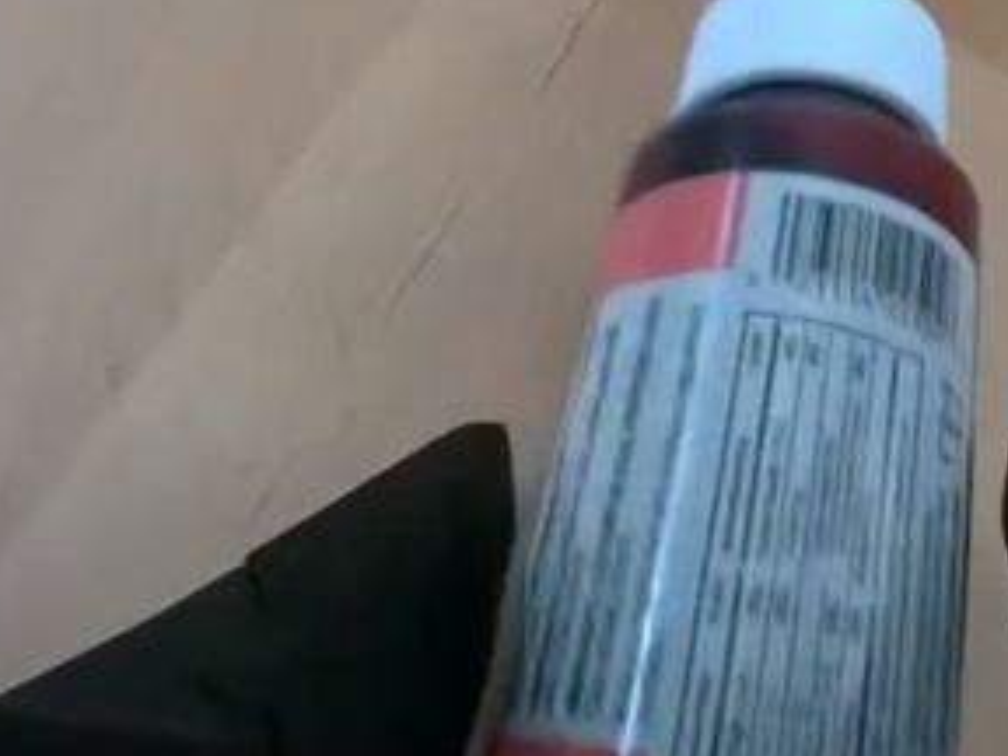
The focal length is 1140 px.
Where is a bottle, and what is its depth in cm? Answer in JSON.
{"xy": [750, 484], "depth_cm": 7.8}
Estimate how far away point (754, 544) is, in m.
0.077
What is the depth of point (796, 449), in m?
0.079
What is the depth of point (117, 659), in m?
0.062
